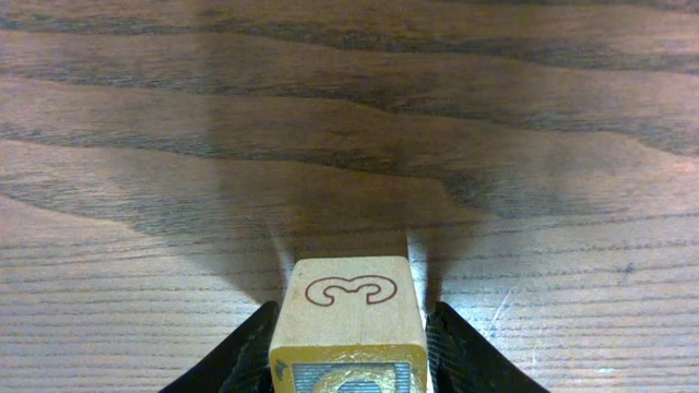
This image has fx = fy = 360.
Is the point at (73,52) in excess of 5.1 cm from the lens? Yes
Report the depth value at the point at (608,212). Roughly 8.6 cm.
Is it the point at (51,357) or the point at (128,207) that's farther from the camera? The farther one is the point at (51,357).
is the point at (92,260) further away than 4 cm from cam Yes
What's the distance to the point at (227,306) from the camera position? Its depth is about 9.9 cm.
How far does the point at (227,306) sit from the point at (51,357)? Approximately 6.1 cm.
